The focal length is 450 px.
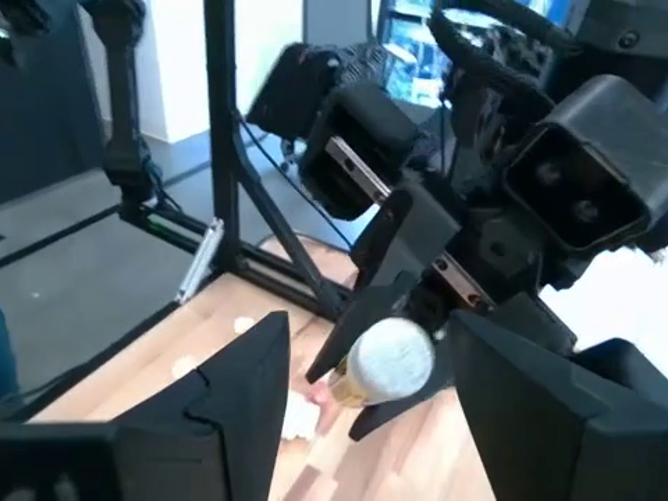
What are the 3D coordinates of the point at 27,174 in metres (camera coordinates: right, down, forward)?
(-1.526, -0.377, 2.213)

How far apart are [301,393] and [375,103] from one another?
49.1cm

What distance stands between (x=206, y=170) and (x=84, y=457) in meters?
2.866

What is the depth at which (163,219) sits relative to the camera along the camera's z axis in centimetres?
89.9

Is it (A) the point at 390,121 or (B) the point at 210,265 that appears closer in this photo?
(A) the point at 390,121

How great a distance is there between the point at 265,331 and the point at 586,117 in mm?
141

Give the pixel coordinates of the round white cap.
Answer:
(393,354)

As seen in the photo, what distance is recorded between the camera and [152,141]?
9.770 ft

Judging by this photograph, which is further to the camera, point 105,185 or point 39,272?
point 105,185

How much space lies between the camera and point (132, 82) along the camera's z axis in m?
0.771

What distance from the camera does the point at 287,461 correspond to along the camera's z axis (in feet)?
1.765

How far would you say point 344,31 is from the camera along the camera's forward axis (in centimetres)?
255.2

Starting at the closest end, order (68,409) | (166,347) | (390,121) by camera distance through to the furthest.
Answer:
1. (390,121)
2. (68,409)
3. (166,347)

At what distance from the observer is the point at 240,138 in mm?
665

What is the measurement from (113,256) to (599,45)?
2.136 m

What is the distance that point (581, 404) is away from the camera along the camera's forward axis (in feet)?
0.203

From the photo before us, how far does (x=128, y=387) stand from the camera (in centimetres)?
59.5

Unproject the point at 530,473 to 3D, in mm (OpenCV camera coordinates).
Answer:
(31, 35, 71)
